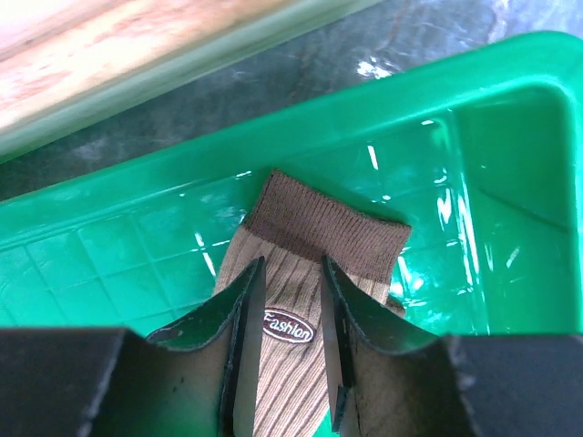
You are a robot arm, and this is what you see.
Question: camera to the tan sock at (314, 246) distance pls
A. 15.3 cm
B. 8.7 cm
C. 4.9 cm
Answer: A.

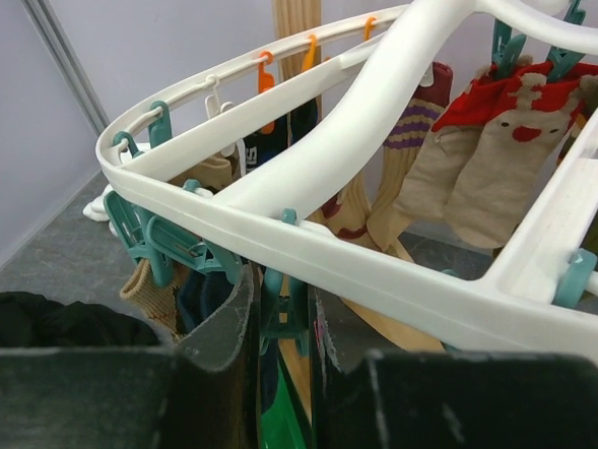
Question: camera to the surface at (393, 112) distance pls
A. 22.8 cm
B. 11.6 cm
C. 8.3 cm
D. 16.3 cm
Answer: D.

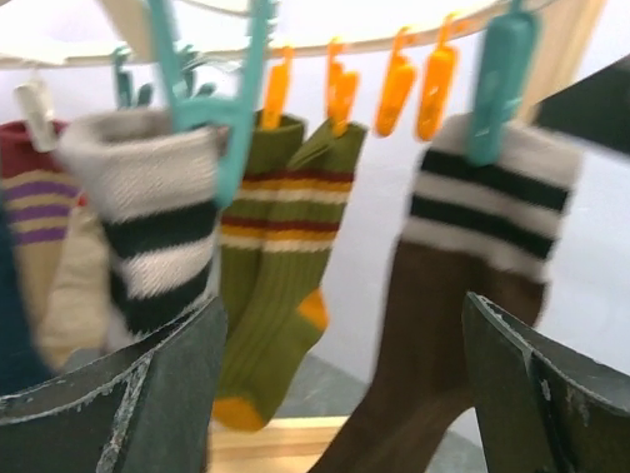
Question: camera to the surface at (341, 238) distance pls
A. 147.3 cm
B. 22.7 cm
C. 42.4 cm
D. 79.0 cm
Answer: D.

